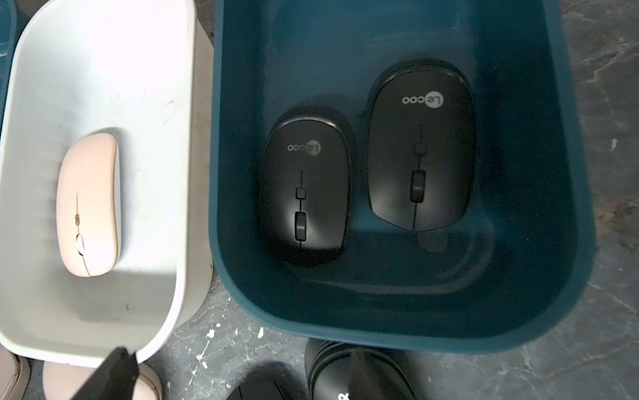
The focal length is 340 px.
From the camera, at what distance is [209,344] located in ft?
0.776

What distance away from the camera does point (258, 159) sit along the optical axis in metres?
0.234

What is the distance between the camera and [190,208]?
0.589ft

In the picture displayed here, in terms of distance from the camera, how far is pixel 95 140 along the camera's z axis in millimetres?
246

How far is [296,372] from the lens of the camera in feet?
0.754

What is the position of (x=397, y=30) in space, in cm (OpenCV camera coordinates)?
(5.1, -10.9, 24.1)

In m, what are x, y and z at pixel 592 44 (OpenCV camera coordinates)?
(0.153, -0.086, 0.231)

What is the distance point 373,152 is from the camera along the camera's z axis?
21.0 centimetres

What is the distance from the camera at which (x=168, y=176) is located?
9.84 inches

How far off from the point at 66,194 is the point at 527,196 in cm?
30.1

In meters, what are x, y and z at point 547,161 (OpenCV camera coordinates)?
(0.096, -0.017, 0.174)

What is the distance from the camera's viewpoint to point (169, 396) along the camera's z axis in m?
0.236

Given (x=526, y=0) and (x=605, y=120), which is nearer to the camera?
(x=526, y=0)

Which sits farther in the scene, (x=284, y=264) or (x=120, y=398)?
(x=284, y=264)

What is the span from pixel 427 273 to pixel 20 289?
28.0 centimetres

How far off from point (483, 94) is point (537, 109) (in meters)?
0.051

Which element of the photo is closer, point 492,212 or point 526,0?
point 526,0

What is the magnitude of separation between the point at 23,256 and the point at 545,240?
323mm

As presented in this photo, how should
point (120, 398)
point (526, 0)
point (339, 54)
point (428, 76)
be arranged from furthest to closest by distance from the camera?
point (339, 54)
point (428, 76)
point (526, 0)
point (120, 398)

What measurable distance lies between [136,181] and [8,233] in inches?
3.79

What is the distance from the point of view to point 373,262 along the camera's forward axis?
0.741ft

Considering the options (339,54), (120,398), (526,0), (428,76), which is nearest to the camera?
(120,398)

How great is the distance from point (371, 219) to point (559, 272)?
0.301 ft
